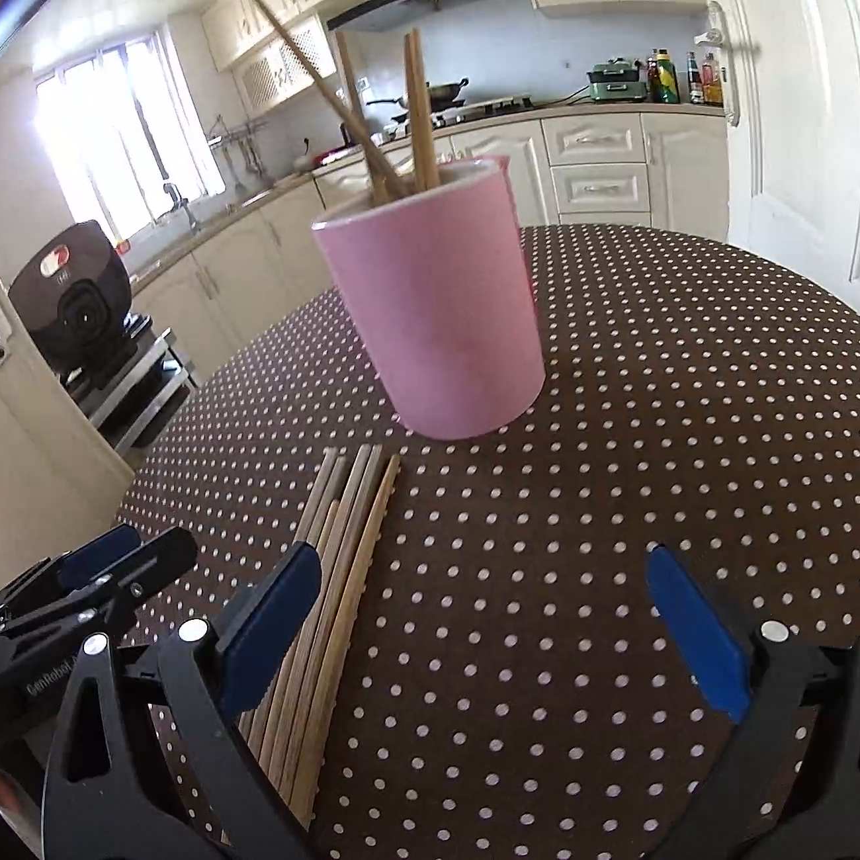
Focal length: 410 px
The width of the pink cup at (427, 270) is 7cm.
